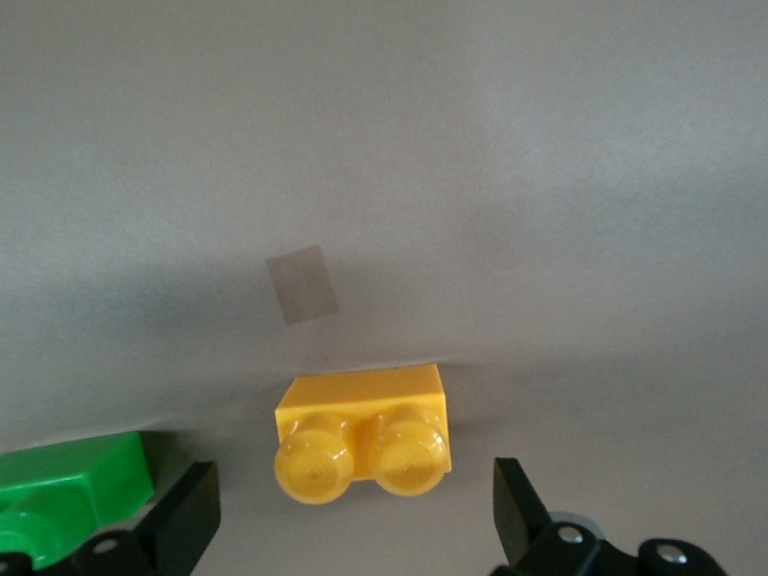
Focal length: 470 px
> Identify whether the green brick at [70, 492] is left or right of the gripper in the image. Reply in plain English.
Easy: left.
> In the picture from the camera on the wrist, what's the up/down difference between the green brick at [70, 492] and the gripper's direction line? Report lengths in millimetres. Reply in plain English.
The green brick at [70, 492] is 10 mm down.
